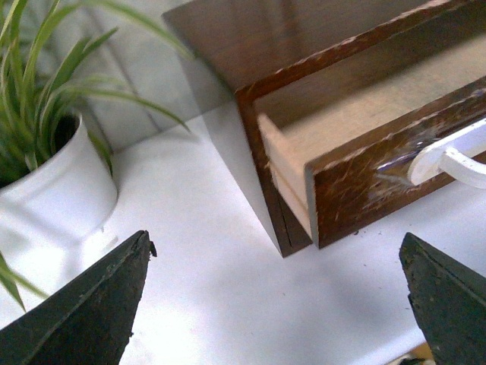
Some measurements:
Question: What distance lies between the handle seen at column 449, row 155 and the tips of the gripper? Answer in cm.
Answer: 13.0cm

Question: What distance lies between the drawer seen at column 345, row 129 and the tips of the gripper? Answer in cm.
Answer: 17.0cm

